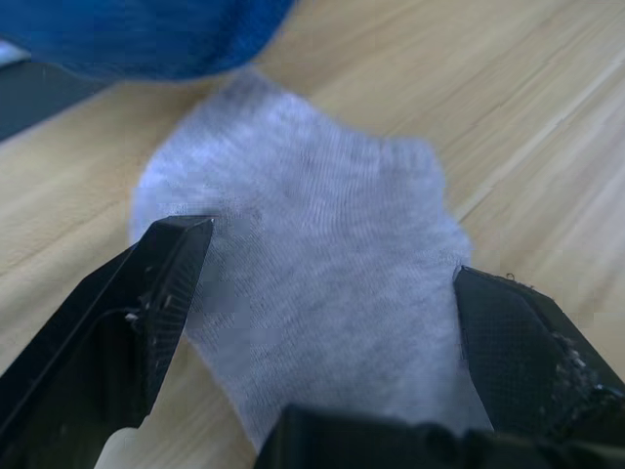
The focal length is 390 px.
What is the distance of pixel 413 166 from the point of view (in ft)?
0.395

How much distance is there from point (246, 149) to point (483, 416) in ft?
0.305

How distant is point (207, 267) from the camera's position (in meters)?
0.100

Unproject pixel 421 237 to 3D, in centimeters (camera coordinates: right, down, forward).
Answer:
(3.2, 0.0, 11.3)

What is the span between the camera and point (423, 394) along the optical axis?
3.64 inches

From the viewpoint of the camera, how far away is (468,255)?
115 millimetres

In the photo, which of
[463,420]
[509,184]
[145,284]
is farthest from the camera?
[509,184]

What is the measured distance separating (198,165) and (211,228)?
19 millimetres

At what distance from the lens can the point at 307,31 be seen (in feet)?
0.491

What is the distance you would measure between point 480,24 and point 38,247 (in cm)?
18.7

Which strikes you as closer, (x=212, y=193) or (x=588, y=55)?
(x=212, y=193)

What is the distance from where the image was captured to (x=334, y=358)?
9.3cm

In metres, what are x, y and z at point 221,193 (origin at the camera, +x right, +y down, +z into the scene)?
(-0.025, -0.012, 0.107)

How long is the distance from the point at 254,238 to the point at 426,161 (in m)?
0.063

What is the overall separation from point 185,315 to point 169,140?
58 millimetres

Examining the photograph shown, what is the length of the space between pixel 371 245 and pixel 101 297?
0.221ft

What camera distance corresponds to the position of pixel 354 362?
0.093 metres

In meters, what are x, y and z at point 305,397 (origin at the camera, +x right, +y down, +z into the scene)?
(-0.002, 0.037, 0.090)

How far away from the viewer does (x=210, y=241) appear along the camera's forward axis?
0.336ft

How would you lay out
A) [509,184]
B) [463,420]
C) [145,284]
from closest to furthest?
1. [145,284]
2. [463,420]
3. [509,184]

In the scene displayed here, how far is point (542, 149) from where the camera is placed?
0.140 m

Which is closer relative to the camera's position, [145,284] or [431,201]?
[145,284]

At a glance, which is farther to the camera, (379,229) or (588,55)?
(588,55)
